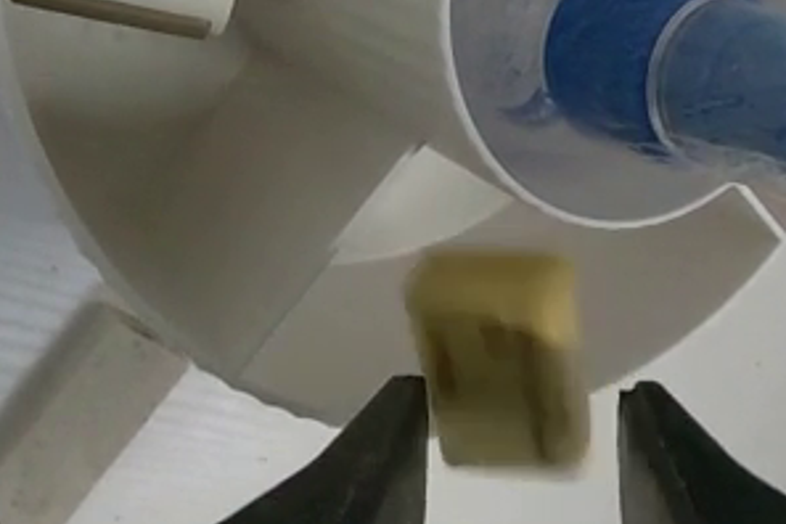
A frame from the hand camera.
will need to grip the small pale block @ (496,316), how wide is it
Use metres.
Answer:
0.021 m
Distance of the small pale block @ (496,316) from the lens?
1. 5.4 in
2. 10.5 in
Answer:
1.
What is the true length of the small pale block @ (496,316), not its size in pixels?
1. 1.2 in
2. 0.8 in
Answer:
1.
